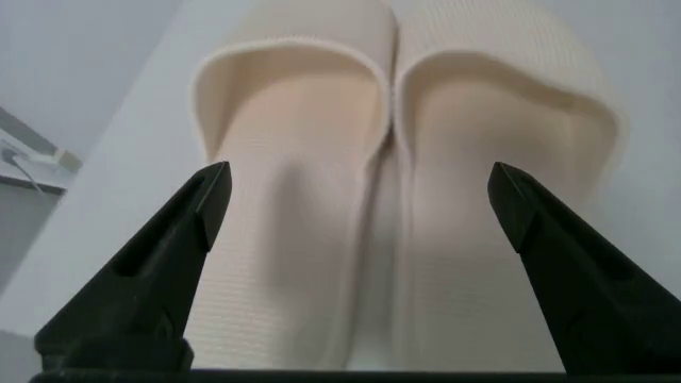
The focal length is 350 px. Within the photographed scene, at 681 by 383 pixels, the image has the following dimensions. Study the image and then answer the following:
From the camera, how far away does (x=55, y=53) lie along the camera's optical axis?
51.4 centimetres

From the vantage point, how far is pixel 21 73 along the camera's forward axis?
584 mm

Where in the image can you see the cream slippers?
(320, 234)

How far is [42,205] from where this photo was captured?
1.21 metres

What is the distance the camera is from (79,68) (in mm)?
534

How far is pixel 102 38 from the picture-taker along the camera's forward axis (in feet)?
1.50

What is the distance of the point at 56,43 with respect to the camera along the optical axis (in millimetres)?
490

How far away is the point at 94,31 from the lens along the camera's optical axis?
45.0 cm

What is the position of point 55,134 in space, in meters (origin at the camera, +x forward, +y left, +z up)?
(0.781, 0.636, 0.125)

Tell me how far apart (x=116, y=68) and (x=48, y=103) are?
0.27 m

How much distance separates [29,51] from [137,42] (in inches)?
8.60

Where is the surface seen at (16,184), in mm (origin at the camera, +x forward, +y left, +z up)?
(1227, 1137, 19)

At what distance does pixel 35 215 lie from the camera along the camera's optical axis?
1195mm
